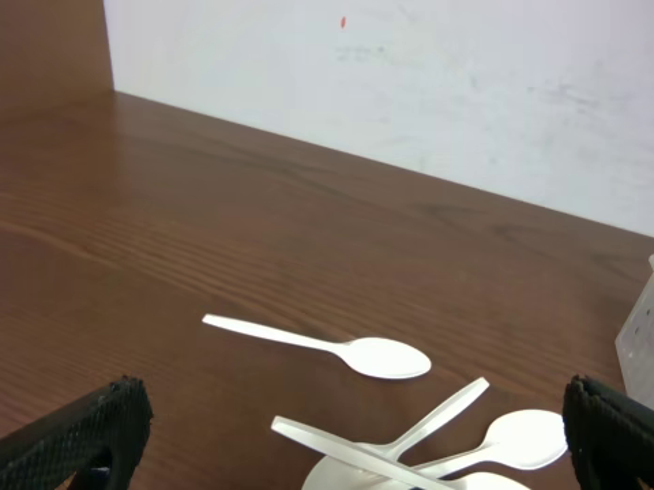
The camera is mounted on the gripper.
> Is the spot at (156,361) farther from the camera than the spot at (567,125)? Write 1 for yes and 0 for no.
0
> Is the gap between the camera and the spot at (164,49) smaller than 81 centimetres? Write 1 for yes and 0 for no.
1
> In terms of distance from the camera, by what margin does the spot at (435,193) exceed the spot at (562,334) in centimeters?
19.2 centimetres
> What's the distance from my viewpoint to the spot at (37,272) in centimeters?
35.2 centimetres
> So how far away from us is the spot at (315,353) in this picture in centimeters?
32.1 centimetres
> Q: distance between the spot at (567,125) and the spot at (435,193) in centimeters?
17.9 centimetres
